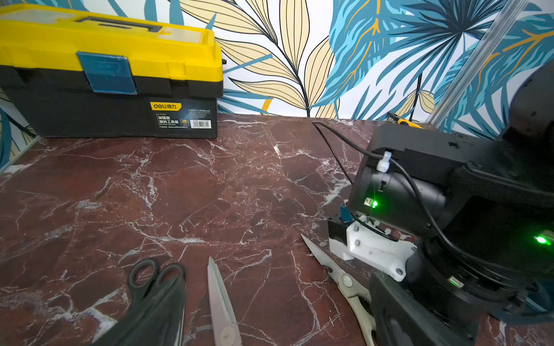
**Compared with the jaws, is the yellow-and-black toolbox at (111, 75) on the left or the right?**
Left

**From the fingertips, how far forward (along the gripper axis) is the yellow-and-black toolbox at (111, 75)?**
11 in

